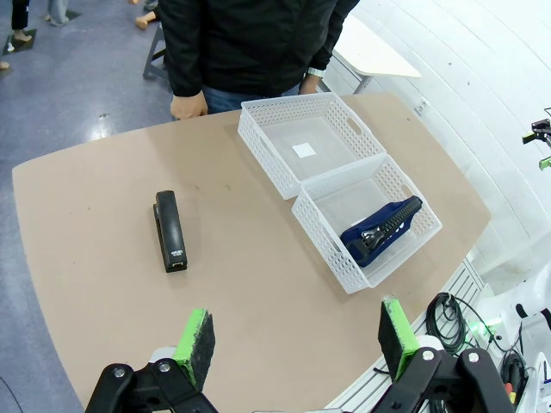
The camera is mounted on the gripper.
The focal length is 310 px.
1. What distance is the stapler at (x=170, y=231) from the camera at (centimeters)?
42.0 cm
2. The point at (x=475, y=370) and the point at (x=141, y=30): which of them is farther from the lens?
The point at (x=141, y=30)
3. How far off is the point at (x=28, y=250) from whoever took this picture (centimeters)?
35.6 cm
